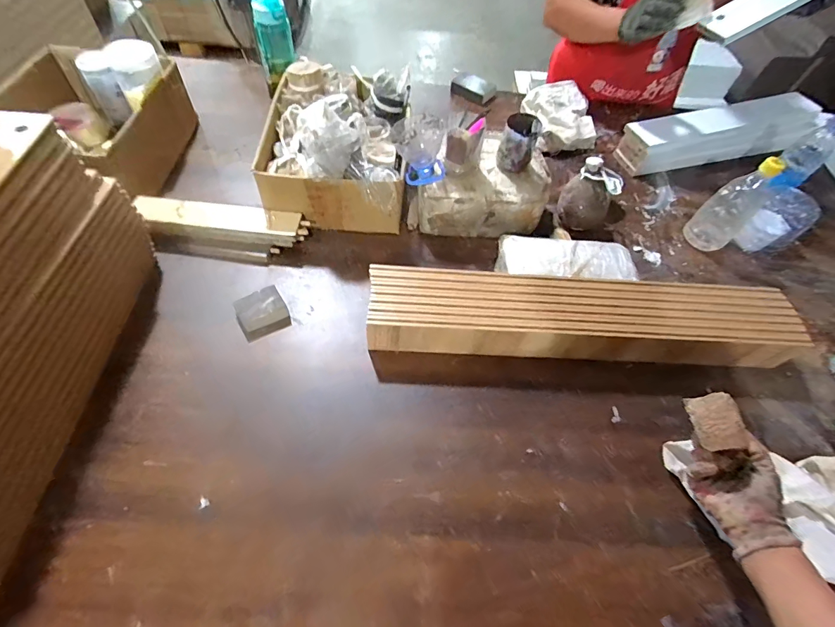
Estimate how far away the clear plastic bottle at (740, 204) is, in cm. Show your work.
Endpoints: (778, 156), (693, 247)
Real size ≈ 23.2 cm
Size in the image = √((778 − 693)² + (247 − 156)²) = 125 px
Focal length ≈ 410 px
Depth = focal length × real size / size in the image = 410 × 23.2 / 125 = 76.1 cm
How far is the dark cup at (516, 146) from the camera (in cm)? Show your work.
Endpoints: (527, 113), (509, 173)
Real size ≈ 11.3 cm
Size in the image = √((527 − 509)² + (173 − 113)²) = 63 px
Depth = focal length × real size / size in the image = 410 × 11.3 / 63 = 73.5 cm
